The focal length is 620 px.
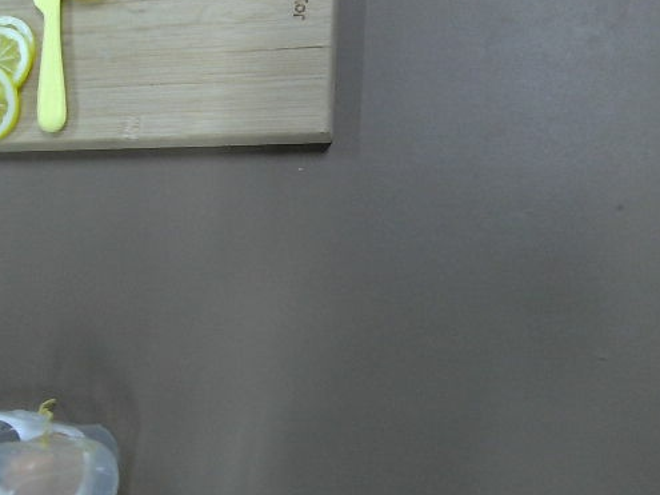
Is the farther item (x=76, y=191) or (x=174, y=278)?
(x=76, y=191)

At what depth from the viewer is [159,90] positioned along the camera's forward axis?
1.476ft

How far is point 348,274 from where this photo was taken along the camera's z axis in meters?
0.41

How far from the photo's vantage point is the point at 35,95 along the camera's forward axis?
1.533ft

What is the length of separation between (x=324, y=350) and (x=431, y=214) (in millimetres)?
115

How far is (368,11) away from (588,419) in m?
0.32

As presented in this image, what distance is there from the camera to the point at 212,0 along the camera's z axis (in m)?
0.46

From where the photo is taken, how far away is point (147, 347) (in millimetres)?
431

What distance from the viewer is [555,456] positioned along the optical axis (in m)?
0.37

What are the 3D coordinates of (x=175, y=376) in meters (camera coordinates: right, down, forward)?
(-0.106, 0.089, 0.423)

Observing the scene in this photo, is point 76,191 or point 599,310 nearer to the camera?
point 599,310

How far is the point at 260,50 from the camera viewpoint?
0.44 metres

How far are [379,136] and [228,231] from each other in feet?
0.41

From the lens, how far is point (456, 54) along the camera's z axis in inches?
16.84

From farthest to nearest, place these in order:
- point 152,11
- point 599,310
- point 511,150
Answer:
1. point 152,11
2. point 511,150
3. point 599,310

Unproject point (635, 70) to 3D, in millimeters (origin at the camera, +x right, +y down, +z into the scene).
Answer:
(202, -117, 401)

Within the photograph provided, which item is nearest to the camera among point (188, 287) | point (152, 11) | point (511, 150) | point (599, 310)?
point (599, 310)

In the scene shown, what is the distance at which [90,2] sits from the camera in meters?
0.48

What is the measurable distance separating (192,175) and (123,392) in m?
0.16

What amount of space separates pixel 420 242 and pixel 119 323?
219 millimetres

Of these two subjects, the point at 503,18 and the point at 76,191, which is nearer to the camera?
the point at 503,18

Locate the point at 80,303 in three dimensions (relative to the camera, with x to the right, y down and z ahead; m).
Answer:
(-0.179, 0.040, 0.448)

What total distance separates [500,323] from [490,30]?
0.667 ft
